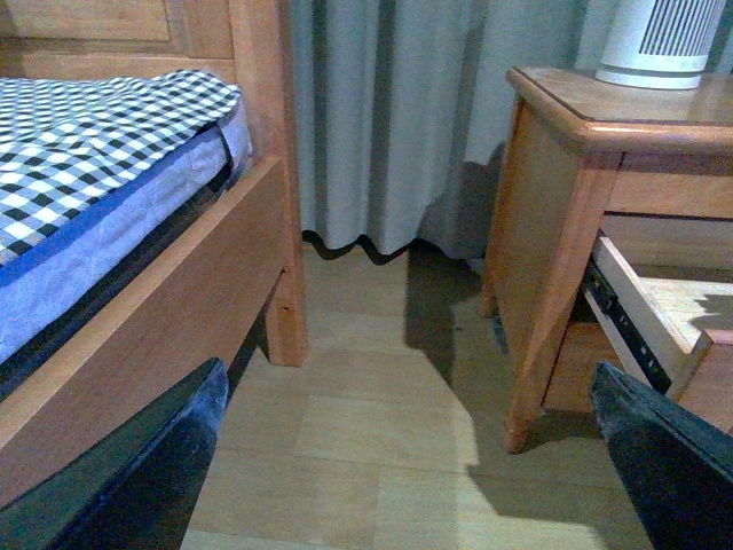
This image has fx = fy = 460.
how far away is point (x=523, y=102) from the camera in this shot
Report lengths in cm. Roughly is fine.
68
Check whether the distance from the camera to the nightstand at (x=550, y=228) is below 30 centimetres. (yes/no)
No.
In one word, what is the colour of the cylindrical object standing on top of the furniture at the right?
White
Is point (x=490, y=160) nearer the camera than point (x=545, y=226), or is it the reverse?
point (x=545, y=226)
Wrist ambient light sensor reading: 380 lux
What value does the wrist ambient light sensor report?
380 lux
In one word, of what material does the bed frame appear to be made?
Wood
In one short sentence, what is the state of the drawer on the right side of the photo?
The drawer is open.
